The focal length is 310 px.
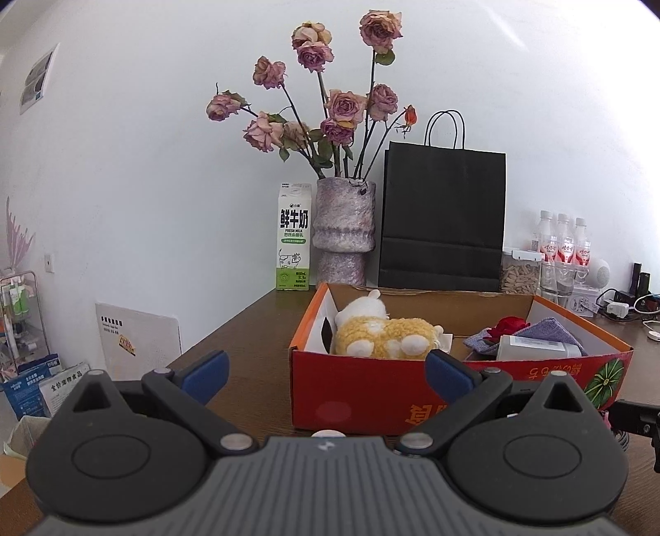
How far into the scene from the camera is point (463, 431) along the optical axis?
0.207ft

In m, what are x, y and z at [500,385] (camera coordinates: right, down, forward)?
(0.054, 0.034, 0.081)

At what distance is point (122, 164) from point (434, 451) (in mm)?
1078

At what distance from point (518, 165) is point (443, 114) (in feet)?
0.73

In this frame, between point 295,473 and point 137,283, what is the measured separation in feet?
3.29

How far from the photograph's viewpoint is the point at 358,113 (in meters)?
0.49

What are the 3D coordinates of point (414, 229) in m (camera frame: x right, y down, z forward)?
(0.172, -0.091, 0.585)

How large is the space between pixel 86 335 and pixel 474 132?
4.905 feet

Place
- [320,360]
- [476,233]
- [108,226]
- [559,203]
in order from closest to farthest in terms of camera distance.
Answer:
1. [320,360]
2. [476,233]
3. [559,203]
4. [108,226]

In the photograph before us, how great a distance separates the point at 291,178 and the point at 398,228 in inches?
11.56

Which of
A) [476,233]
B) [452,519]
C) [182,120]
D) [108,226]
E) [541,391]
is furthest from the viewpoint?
[108,226]

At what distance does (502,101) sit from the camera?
1.920 feet

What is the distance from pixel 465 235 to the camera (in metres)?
0.56

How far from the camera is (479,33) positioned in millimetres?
551

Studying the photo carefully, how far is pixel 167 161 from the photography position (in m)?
0.76

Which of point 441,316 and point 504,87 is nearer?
point 441,316

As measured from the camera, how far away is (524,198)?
62.3 cm

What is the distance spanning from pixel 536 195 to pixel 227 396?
0.77m

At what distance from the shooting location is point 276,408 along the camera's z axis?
0.25 meters

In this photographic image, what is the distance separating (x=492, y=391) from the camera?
0.254 feet

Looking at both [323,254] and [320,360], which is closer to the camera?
[320,360]

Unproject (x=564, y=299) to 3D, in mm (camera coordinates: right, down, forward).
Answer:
(488, 48, 494)

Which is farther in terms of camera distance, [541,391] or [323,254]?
[323,254]
